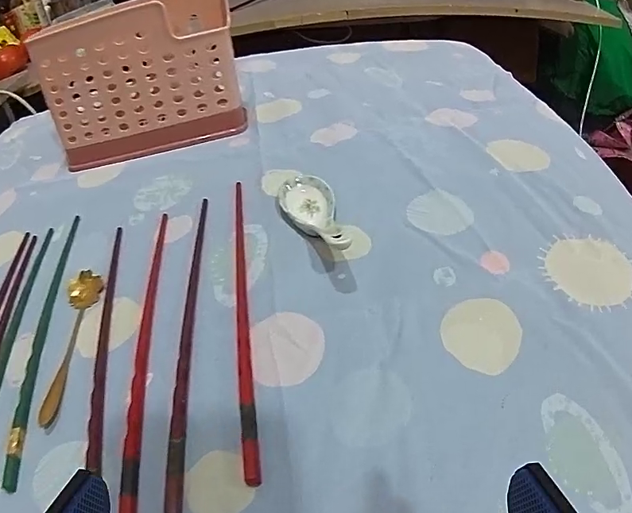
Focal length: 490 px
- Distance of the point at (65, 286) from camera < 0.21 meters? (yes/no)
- No.
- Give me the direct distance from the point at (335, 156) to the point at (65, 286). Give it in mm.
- Roughly 229 millimeters.
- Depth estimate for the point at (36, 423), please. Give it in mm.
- Estimated at 233 millimeters.
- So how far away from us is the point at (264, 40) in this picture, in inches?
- Around 30.5 inches.
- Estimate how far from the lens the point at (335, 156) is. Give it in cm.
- Depth: 39.4 centimeters.
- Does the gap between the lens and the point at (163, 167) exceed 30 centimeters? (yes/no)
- Yes.
